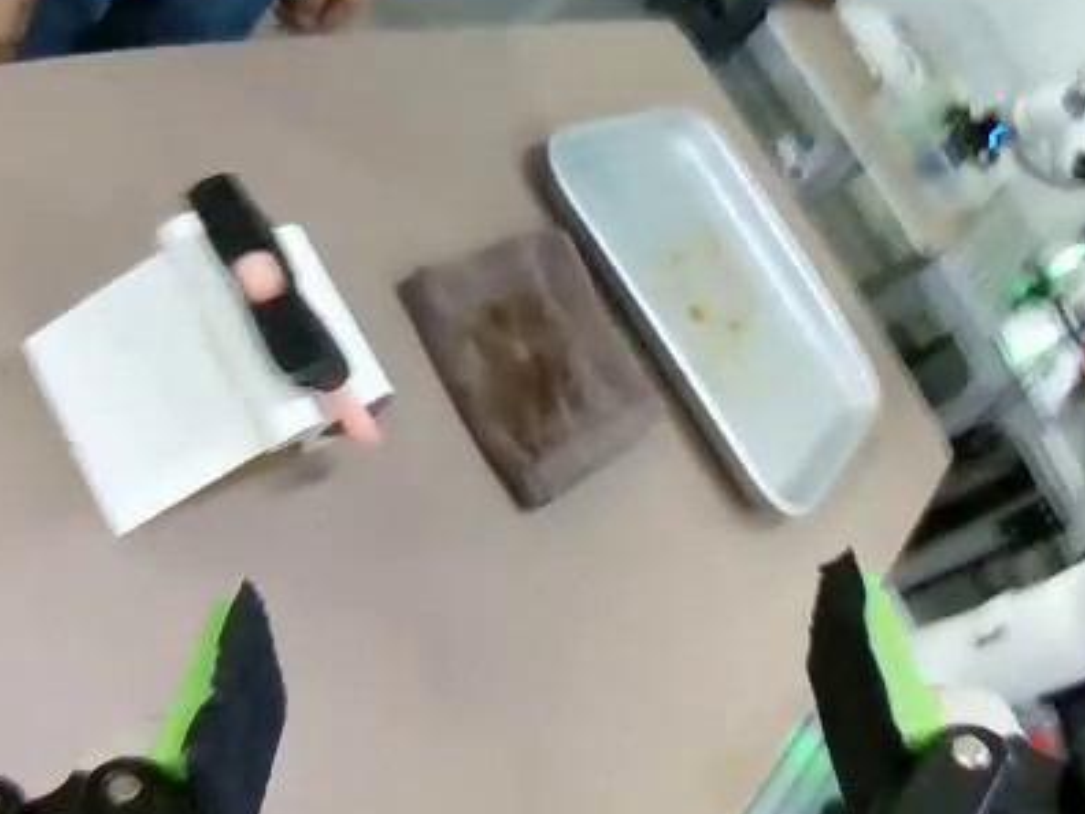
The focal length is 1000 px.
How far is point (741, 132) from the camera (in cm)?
107.0
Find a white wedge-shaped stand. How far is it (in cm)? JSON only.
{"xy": [149, 409], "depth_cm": 42.5}
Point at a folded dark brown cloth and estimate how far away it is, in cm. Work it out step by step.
Pixel: (527, 363)
Edges: (471, 252), (596, 471)
Size in the image = √((596 − 471)² + (471 − 252)²) = 252 px
True size ≈ 16.4 cm
Depth = focal length × true size ÷ size in the image = 1000 × 16.4 ÷ 252 = 65.1 cm
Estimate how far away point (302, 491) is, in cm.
49.9
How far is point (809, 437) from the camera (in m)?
0.830
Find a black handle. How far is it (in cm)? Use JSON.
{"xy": [278, 327], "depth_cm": 35.3}
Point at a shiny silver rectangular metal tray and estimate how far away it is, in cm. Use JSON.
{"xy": [771, 398], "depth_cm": 82.3}
